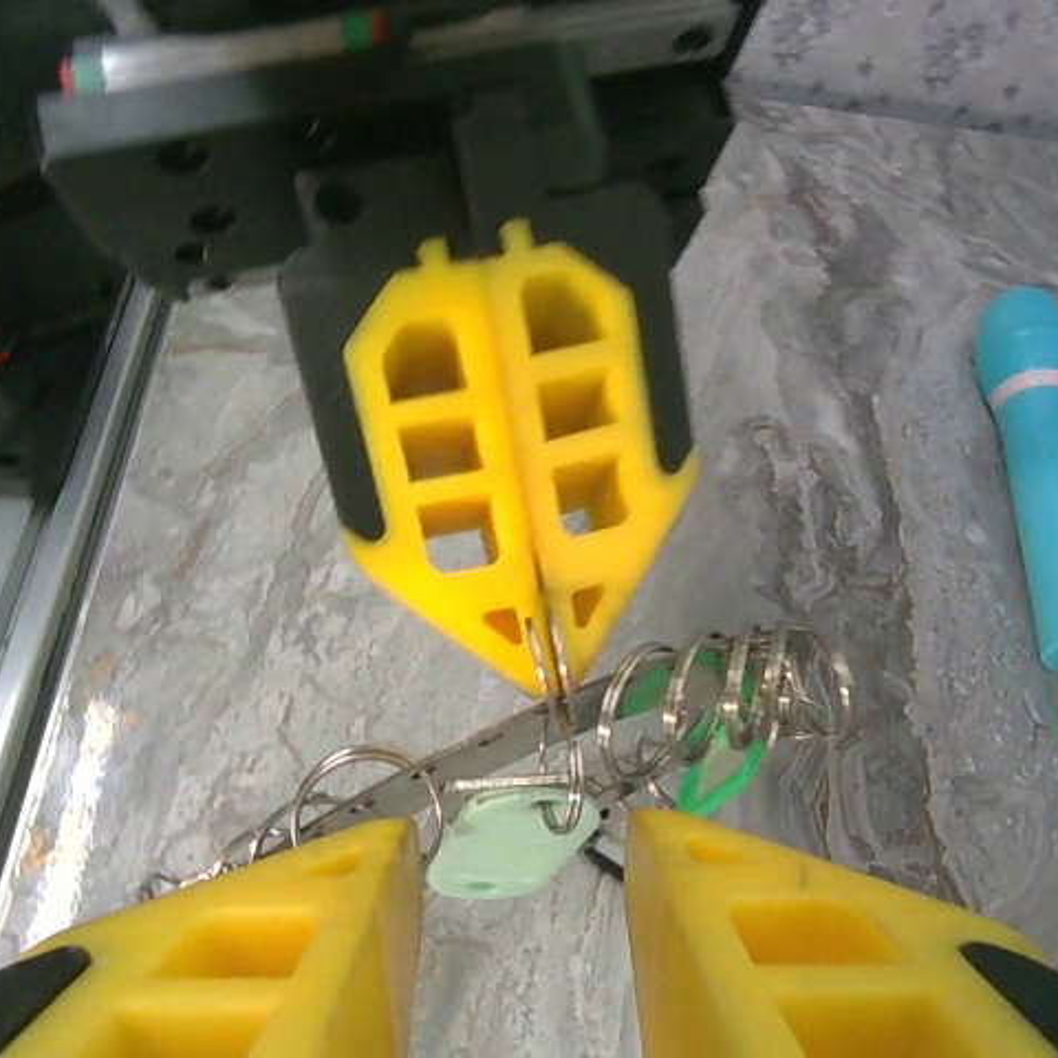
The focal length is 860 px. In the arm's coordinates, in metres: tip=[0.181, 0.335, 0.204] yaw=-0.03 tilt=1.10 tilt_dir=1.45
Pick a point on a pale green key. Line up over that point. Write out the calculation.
Pale green key: pixel (501, 854)
Spot straight below the gripper: (407, 1052)
Offset right in the image ≈ 0.005 m
Offset up in the image ≈ 0.012 m
Image right, in the arm's axes = (cos(yaw), sin(yaw)) = (cos(-0.03), sin(-0.03)) = (1.000, -0.030)
Image up, in the arm's axes = (-sin(yaw), cos(yaw)) = (0.030, 1.000)
Move = offset right × image right + offset up × image up = 0.005 × (1.000, -0.030) + 0.012 × (0.030, 1.000) = (0.005, 0.012) m
New position = tip + move = (0.181, 0.335) + (0.005, 0.012) = (0.186, 0.347) m
Length of the move = √(0.005² + 0.012²) = 0.013 m
Lined up to begin with (within 0.02 m)? 0.013 < 0.02, so yes
